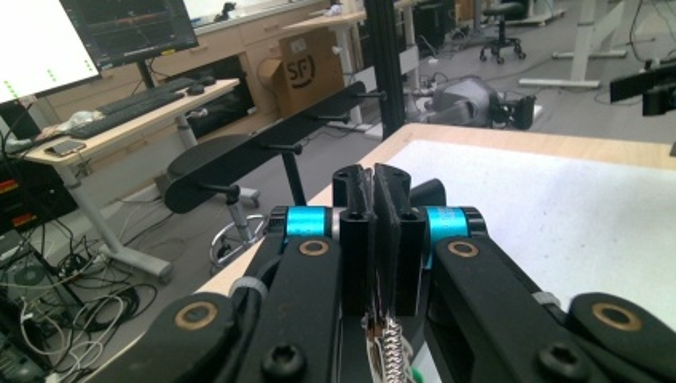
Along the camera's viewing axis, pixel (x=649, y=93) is forty centimetres out.
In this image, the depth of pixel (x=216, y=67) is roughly two hundred fifty-five centimetres.
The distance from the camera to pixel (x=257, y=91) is two hundred eighty-one centimetres.
